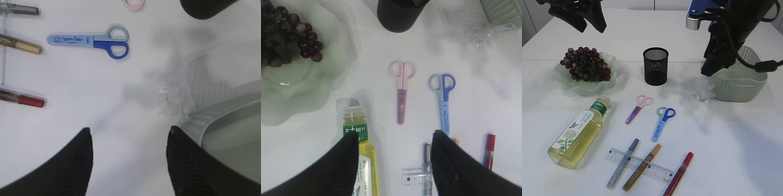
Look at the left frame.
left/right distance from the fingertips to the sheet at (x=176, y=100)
8.2 cm right.

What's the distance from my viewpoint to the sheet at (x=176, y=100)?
33.5 cm.

